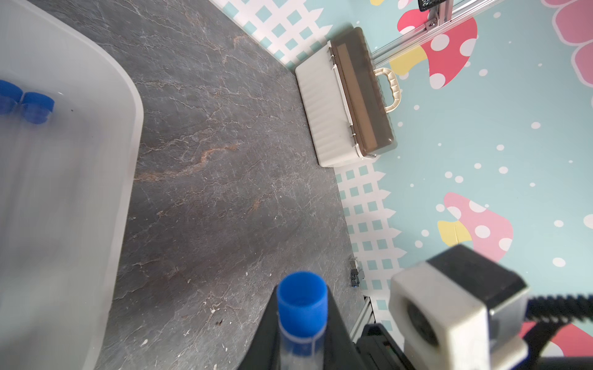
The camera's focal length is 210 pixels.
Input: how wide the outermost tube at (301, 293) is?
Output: 16 millimeters
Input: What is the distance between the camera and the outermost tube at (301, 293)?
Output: 66 millimeters
